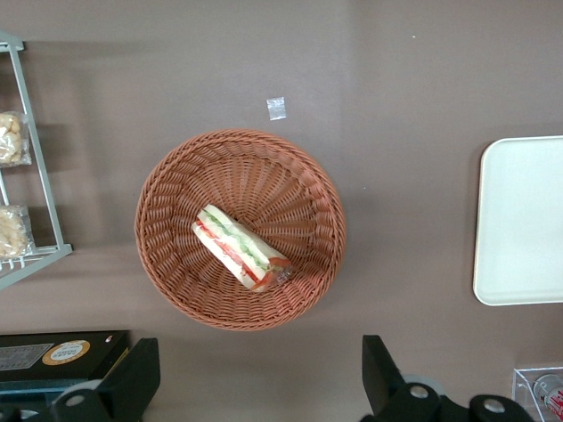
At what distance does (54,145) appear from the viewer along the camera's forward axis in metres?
0.521

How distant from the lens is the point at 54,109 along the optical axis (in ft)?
1.677

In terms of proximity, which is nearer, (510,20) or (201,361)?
(510,20)

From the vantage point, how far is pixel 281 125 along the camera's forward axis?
1.675 feet

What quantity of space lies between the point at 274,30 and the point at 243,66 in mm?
65

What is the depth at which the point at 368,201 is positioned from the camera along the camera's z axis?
20.88 inches

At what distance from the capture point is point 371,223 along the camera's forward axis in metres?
0.537

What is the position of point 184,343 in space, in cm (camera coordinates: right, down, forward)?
(-16.4, 22.5, 58.3)

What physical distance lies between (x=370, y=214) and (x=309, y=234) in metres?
0.100

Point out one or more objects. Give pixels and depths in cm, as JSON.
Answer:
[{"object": "sandwich", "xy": [241, 248], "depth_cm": 44.7}, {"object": "basket", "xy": [175, 263], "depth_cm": 52.9}]

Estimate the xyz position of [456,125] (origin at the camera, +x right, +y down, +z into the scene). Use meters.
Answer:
(0.258, -0.127, 0.506)

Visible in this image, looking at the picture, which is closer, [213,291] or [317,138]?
[317,138]

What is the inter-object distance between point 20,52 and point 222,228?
0.385 m

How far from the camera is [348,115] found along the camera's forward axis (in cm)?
50.6

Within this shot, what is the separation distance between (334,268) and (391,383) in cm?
38.4

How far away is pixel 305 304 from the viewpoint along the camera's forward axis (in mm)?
502

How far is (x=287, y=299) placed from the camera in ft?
1.727
